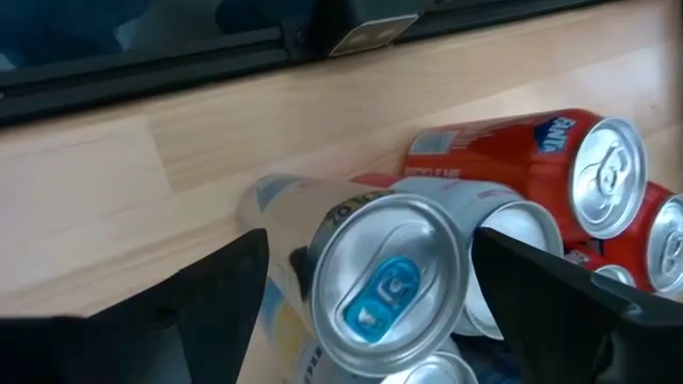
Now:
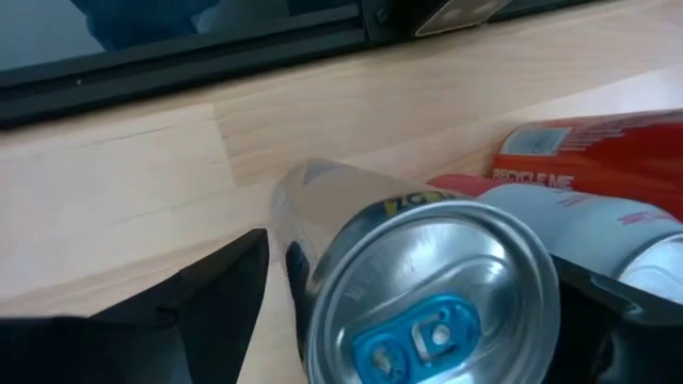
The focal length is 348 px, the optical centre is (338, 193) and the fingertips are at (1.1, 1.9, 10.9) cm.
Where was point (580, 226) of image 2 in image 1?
[451, 202]
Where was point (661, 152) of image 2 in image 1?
[513, 146]
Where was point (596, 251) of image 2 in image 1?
[460, 218]
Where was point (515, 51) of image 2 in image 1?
[418, 68]
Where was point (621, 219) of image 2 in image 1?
[479, 195]
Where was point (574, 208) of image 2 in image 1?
[450, 190]
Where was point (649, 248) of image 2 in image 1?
[492, 214]
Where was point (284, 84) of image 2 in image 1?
[216, 97]
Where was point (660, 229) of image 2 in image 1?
[502, 201]
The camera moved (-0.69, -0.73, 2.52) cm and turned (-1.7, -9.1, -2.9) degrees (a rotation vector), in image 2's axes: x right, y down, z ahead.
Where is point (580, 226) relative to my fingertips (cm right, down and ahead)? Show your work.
Same point in image 1: (451, 202)
Lens distortion: small
Without the rotation = (451, 202) rotated by (1.7, 9.1, 2.9) degrees = (515, 199)
Parallax in x = 515 − 580 = -65 px
Pixels from centre = 515 − 338 = 177 px
Depth = (focal length × move right − pixels from centre × move ahead) ÷ parallax = (348 × (-0.69) − 177 × 2.52) ÷ (-65) = (-240.12 − 446.04) ÷ (-65) = -686.16 ÷ (-65) = 10.6 cm
Right of the camera = (x − centre x) × depth ÷ focal length = (580 − 338) × 10.6 ÷ 348 = 7.4 cm
Down from the camera = (y − centre y) × depth ÷ focal length = (226 − 193) × 10.6 ÷ 348 = 1.0 cm
From the fingertips = (right, down, depth) − fingertips = (7.4, 1.0, 10.6) − (1.1, 1.9, 10.9) = (6.3, -0.9, -0.3) cm
Would closing now pinch that exact spot? no
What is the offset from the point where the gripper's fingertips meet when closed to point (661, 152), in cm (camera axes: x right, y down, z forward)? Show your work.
Same point in image 1: (513, 146)
Lens distortion: small
Without the rotation = (513, 146) rotated by (1.7, 9.1, 2.9) degrees = (593, 141)
Parallax in x = 593 − 661 = -68 px
Pixels from centre = 593 − 338 = 255 px
Depth = (focal length × move right − pixels from centre × move ahead) ÷ parallax = (348 × (-0.69) − 255 × 2.52) ÷ (-68) = (-240.12 − 642.6) ÷ (-68) = -882.72 ÷ (-68) = 13.0 cm
Right of the camera ≈ 12.2 cm
Down from the camera ≈ -1.6 cm
From the fingertips = (right, down, depth) − fingertips = (12.2, -1.6, 13.0) − (1.1, 1.9, 10.9) = (11.1, -3.5, 2.1) cm
Would closing now pinch that exact spot? no
